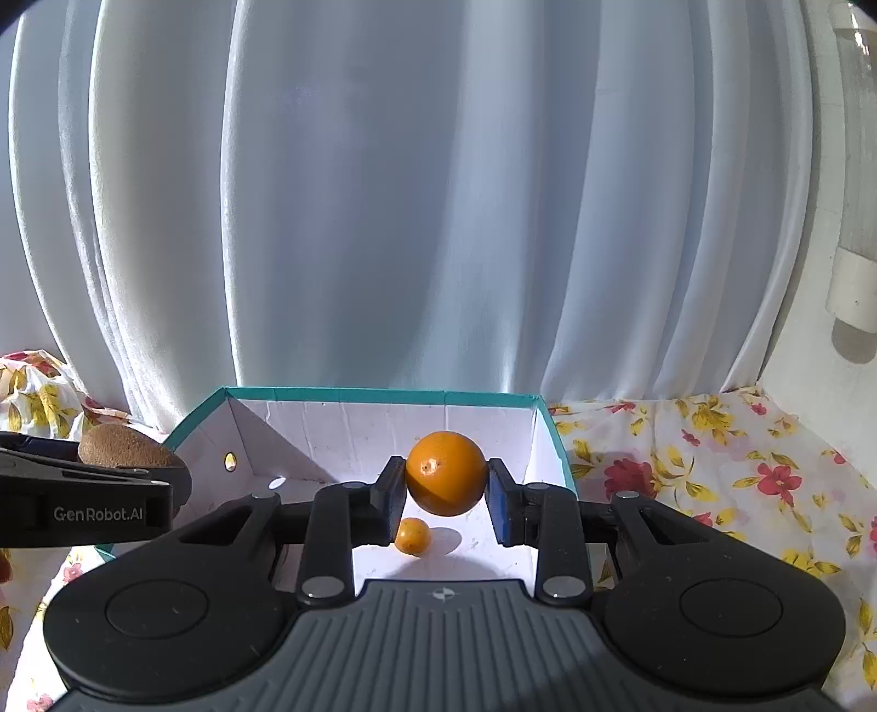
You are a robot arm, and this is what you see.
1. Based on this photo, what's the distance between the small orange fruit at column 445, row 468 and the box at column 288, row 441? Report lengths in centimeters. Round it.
~28cm
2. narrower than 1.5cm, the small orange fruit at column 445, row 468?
no
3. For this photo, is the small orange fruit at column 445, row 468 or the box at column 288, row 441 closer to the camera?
the small orange fruit
